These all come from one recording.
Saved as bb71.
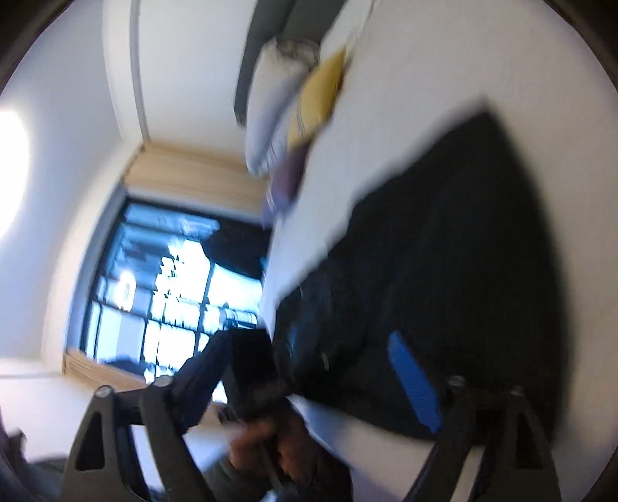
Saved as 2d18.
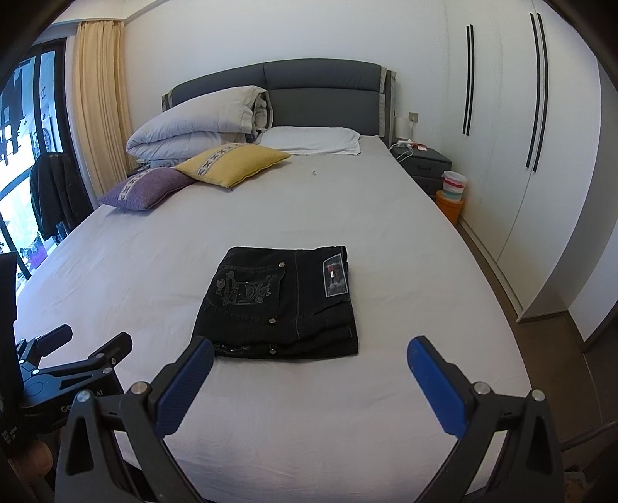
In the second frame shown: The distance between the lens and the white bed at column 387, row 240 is 0.59 metres.
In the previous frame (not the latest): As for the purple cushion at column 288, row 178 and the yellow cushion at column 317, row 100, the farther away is the purple cushion.
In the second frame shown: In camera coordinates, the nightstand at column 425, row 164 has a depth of 1.52 metres.
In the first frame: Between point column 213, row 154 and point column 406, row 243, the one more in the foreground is point column 406, row 243.
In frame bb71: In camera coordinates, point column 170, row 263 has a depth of 2.53 metres.
